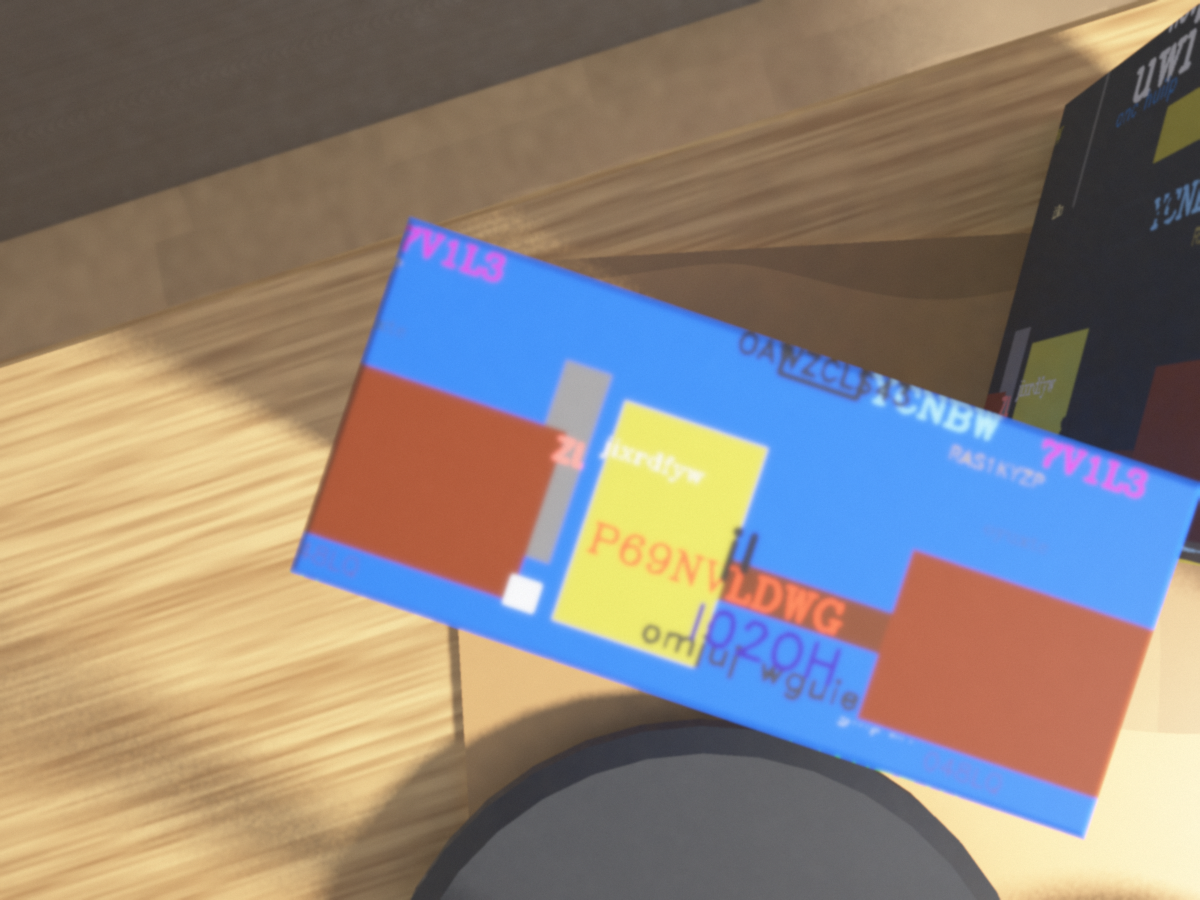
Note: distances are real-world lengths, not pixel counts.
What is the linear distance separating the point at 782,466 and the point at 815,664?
0.022 metres

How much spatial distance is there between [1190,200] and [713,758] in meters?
0.148

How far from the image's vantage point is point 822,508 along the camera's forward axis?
0.136m

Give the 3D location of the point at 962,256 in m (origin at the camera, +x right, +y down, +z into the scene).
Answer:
(0.085, -0.045, 0.299)

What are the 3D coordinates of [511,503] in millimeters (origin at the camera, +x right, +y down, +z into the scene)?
(-9, 6, 136)

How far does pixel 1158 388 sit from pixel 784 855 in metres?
0.134

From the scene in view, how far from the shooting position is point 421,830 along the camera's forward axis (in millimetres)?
301

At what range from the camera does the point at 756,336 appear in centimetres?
13.7

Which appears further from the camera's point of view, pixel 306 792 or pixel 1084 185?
pixel 306 792

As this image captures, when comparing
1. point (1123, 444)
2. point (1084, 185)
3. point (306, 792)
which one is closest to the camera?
point (1123, 444)

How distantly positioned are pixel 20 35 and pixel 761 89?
637 millimetres

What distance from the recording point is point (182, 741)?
301 millimetres

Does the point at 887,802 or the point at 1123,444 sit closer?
the point at 1123,444

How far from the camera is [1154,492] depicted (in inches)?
5.37

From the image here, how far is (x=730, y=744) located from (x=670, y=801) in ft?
0.060

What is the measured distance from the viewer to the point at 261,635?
0.301 metres

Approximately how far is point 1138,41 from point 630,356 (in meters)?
0.225

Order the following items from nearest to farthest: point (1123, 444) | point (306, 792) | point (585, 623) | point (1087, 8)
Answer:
point (585, 623)
point (1123, 444)
point (306, 792)
point (1087, 8)

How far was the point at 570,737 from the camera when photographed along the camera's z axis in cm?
29.8

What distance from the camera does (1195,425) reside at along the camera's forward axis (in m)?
0.188

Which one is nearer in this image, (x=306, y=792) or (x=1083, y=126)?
(x=1083, y=126)

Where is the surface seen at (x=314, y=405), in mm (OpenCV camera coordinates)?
(-68, -11, 301)

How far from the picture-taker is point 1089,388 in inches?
9.23
